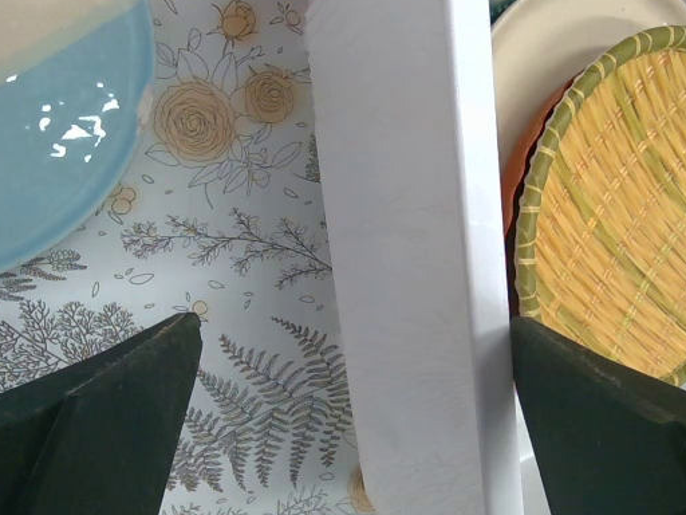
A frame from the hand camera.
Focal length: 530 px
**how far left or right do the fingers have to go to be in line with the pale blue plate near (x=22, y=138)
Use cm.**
Left: 14.5 centimeters

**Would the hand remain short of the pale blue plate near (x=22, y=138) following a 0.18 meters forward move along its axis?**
No

